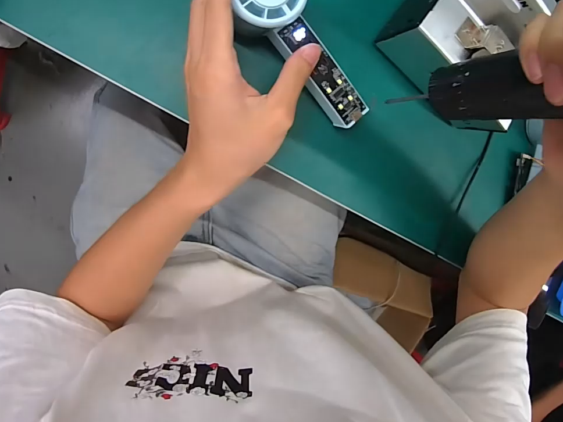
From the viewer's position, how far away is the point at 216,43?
201 mm

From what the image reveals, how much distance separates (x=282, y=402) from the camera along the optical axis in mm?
238

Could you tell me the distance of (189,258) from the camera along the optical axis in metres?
0.421

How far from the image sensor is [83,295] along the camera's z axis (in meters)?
0.299

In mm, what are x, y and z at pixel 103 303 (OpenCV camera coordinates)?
(-168, 92, 303)

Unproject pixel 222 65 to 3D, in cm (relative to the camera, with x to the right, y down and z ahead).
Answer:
(-3.7, -8.8, 20.4)

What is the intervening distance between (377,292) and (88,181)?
2.239 ft

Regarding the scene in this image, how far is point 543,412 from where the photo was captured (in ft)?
1.887

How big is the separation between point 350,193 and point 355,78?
4.19 inches

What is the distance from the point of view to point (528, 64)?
0.363 feet

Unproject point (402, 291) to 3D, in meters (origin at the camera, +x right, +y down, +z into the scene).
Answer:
(0.310, 0.215, 0.879)

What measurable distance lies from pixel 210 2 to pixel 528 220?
260 millimetres

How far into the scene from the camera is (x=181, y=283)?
0.400 meters

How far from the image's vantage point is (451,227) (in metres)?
0.364

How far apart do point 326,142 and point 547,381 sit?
0.808 meters

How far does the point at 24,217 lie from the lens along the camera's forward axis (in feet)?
3.093
